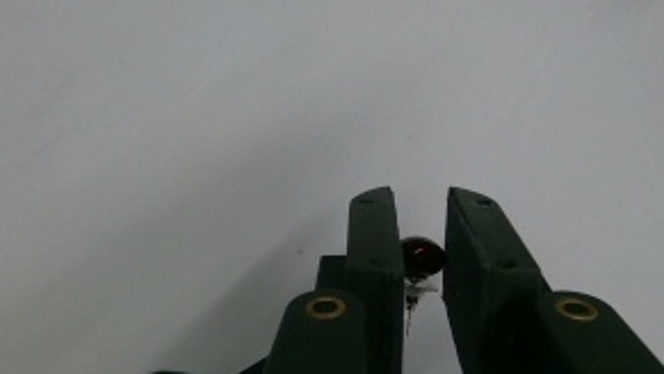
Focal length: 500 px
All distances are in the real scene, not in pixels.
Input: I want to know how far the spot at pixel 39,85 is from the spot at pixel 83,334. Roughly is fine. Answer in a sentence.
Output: Going straight from the spot at pixel 39,85 to the spot at pixel 83,334 covers 3 inches.
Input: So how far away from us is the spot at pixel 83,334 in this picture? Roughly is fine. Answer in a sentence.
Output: The distance between the lens and the spot at pixel 83,334 is 5 inches.
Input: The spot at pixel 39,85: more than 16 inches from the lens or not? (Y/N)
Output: N
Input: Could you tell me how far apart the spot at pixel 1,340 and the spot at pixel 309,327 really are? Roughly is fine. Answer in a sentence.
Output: As the crow flies, the spot at pixel 1,340 to the spot at pixel 309,327 is 4 inches.
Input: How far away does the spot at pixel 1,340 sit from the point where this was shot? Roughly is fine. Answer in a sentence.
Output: The distance from the camera to the spot at pixel 1,340 is 5 inches.
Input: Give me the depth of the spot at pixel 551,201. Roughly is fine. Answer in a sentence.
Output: In this image, the depth of the spot at pixel 551,201 is roughly 6 inches.
